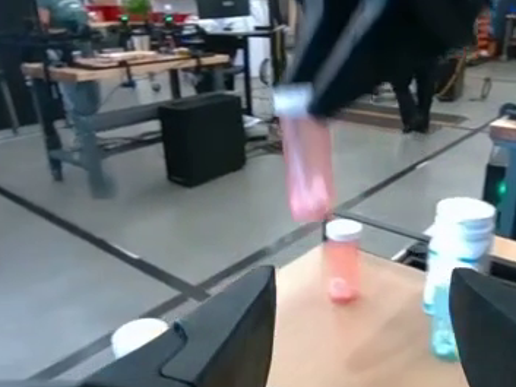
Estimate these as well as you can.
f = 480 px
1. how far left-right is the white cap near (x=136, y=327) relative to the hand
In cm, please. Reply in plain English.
To line the gripper up with the white cap near (x=136, y=327), it needs to move 11 cm left.
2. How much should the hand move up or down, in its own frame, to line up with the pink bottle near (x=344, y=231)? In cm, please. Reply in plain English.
For the arm to point straight at the pink bottle near (x=344, y=231), its up/down shift in the gripper's frame is 8 cm down.
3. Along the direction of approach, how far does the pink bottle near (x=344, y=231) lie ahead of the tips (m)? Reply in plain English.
To be level with the pink bottle near (x=344, y=231), the gripper must still advance 0.23 m.
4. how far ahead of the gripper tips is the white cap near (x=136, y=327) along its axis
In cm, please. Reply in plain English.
Counting only the direction the gripper points, the white cap near (x=136, y=327) is ahead of the jaw tips by 11 cm.
